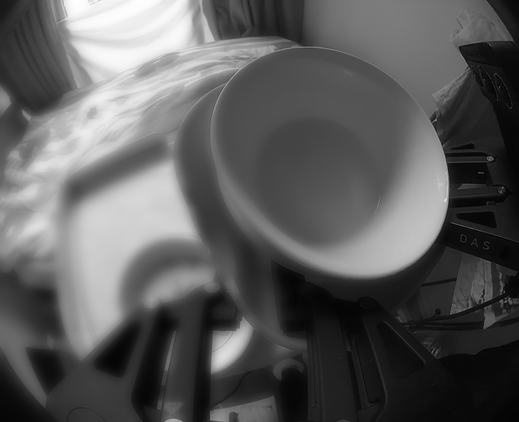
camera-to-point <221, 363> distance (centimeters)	16.4
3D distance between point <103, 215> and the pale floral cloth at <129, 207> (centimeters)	6.4
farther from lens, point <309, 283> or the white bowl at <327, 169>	white bowl at <327, 169>
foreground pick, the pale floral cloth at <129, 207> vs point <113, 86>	pale floral cloth at <129, 207>
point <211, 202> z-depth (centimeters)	8.6
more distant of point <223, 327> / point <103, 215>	point <103, 215>
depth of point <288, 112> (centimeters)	11.9
